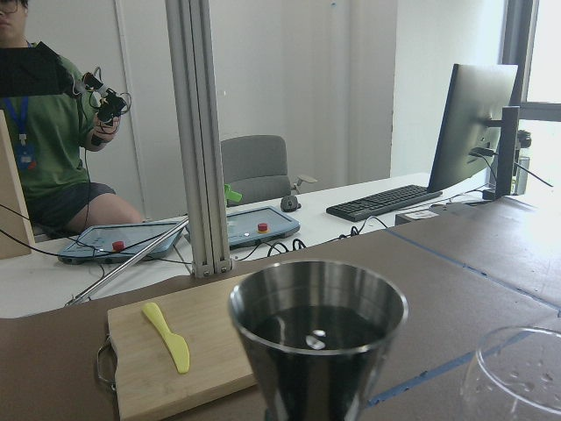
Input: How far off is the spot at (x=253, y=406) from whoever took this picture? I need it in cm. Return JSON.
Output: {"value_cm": 43.5}
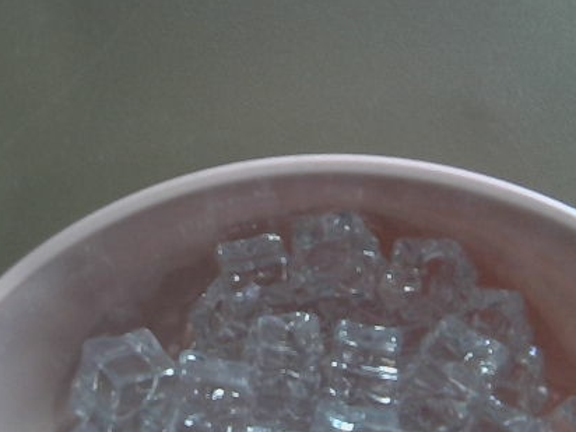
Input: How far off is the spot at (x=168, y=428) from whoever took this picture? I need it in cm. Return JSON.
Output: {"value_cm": 19.0}
